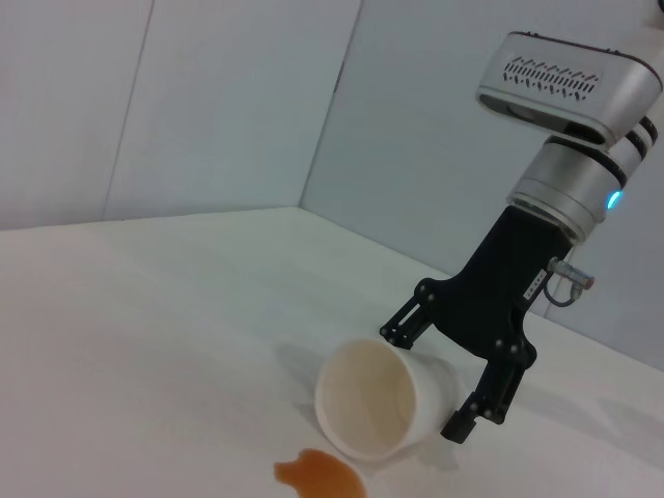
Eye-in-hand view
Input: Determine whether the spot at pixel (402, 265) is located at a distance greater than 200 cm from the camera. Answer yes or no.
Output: No
